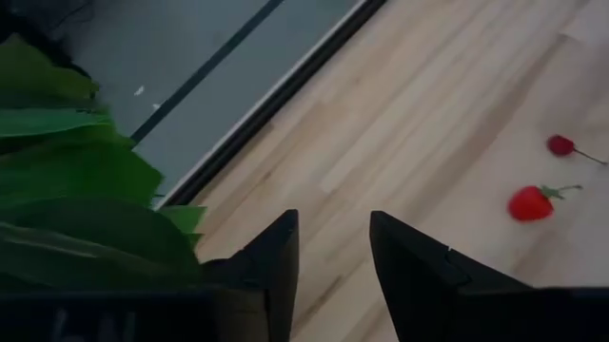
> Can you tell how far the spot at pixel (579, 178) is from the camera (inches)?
15.0 inches, roughly.
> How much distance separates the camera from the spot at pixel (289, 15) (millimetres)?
It's about 1646 millimetres away.
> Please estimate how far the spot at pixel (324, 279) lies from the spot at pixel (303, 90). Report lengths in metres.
0.291 metres or so.
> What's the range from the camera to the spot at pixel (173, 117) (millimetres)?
It's 1568 millimetres away.
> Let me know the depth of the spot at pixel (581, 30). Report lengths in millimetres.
Roughly 444 millimetres.
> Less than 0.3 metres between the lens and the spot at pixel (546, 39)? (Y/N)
N
